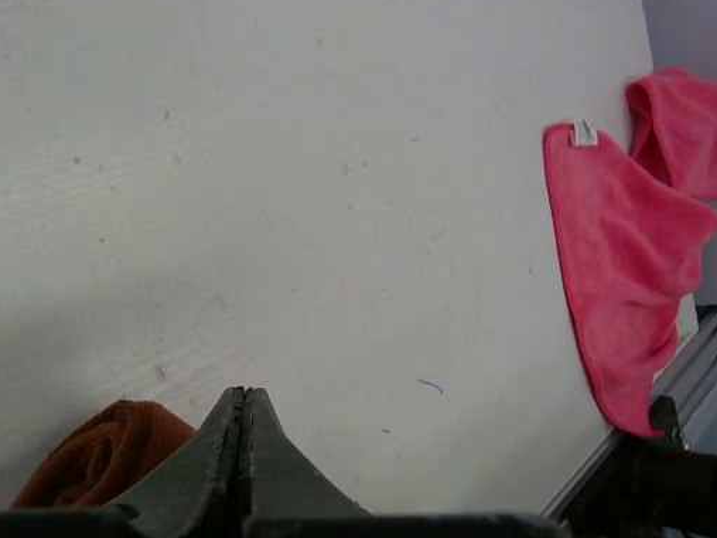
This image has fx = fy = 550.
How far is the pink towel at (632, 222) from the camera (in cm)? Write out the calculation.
Physical size ~ 31.4 cm
Edges: (632, 84), (632, 432)
Apparent size = 432 - 84 = 348 px
Distance from the camera = focal length * physical size / apparent size = 550 * 31.4 / 348 = 49.6 cm
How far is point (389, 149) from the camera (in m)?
0.31
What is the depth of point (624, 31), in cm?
51.1
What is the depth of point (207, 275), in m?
0.24
